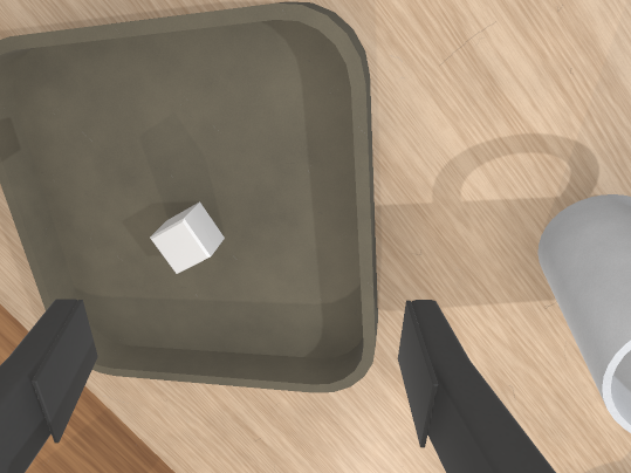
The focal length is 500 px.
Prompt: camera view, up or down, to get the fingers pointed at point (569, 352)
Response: down

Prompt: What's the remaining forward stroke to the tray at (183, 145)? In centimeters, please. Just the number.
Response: 21.9

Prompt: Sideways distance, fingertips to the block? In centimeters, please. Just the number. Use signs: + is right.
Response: -5.2

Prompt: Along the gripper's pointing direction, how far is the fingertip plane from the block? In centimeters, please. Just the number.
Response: 18.3

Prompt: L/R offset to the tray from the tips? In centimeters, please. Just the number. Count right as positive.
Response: -5.7

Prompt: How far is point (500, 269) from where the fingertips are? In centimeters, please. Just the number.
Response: 24.7

